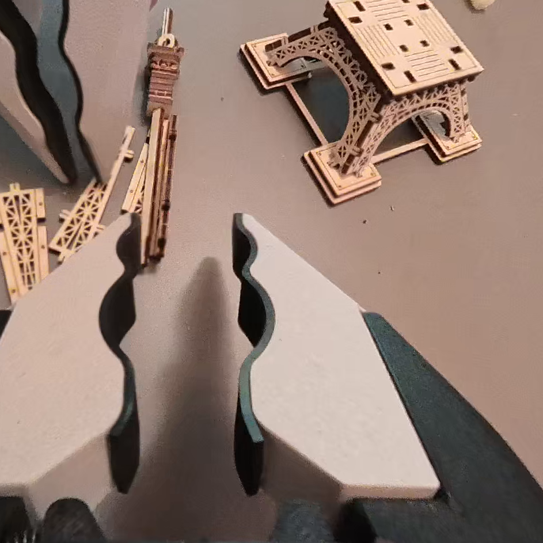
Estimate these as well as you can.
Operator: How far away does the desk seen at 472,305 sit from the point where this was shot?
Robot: 20.0 cm
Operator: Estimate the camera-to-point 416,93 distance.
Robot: 18.2 cm
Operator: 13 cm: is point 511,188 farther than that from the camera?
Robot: yes
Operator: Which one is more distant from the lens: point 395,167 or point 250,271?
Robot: point 395,167
